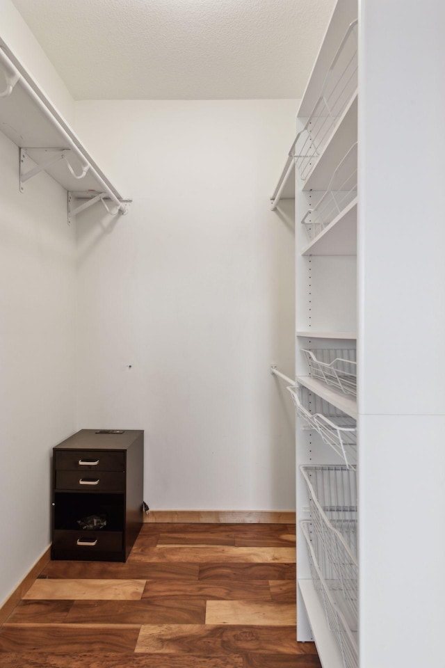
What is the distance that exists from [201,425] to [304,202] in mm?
1524

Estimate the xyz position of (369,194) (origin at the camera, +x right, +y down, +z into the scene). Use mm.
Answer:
(302, -286, 854)

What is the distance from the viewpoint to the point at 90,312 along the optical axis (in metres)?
2.63

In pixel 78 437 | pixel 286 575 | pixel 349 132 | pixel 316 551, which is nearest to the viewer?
pixel 349 132

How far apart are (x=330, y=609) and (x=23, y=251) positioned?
1.86 meters

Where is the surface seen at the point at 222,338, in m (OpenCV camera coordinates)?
(0.00, 0.03, 2.62)

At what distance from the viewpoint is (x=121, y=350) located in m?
2.63

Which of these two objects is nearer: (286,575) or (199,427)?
(286,575)

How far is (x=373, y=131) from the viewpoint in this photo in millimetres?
852

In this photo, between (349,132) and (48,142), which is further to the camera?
(48,142)

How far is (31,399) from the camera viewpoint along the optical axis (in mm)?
2006

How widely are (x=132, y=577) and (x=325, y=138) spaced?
2224mm

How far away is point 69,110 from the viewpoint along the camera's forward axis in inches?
99.5

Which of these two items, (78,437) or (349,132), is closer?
(349,132)

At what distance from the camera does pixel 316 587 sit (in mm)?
1510

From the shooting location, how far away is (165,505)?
2621 millimetres

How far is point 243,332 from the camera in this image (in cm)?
263

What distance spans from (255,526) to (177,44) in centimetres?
271

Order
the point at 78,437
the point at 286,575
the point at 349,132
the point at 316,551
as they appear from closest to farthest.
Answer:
the point at 349,132 → the point at 316,551 → the point at 286,575 → the point at 78,437

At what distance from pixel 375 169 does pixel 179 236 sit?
188 centimetres

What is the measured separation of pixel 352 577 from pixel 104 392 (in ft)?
5.85

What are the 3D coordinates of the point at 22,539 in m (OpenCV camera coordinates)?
(-0.92, 0.95, 1.92)

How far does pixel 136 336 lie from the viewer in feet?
8.63
